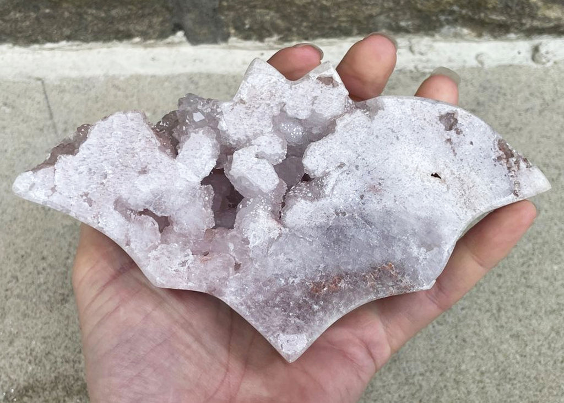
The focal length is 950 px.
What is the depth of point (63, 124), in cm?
38.1
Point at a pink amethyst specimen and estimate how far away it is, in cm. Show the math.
Position in the image: (286, 194)
Edges: (14, 190), (546, 186)
Size in the image = √((546 − 14)² + (190 − 186)²) = 532 px
Physical size ≈ 16.8 cm
Depth = focal length × physical size / size in the image = 950 × 16.8 / 532 = 30.0 cm
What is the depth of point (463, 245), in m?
0.32
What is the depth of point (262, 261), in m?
0.30
